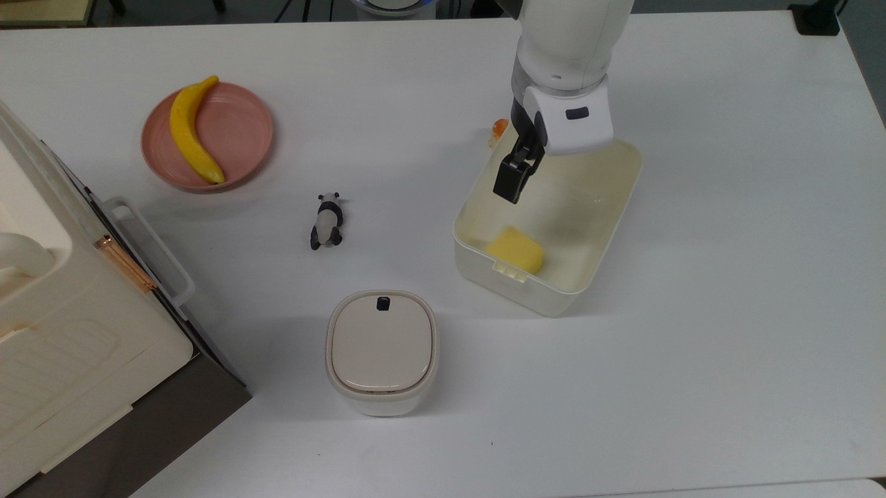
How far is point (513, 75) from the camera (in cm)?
60.3
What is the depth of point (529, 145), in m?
0.665
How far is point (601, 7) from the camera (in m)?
0.475
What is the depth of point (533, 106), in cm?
58.5
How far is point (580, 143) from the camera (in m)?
0.570
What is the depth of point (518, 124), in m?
0.653
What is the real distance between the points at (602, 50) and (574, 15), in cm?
5.2
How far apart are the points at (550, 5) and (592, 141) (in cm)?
13.6
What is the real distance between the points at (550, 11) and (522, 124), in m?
0.164
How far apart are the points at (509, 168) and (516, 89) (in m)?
0.093
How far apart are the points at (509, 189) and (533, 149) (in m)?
0.059
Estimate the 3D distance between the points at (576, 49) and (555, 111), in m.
0.069
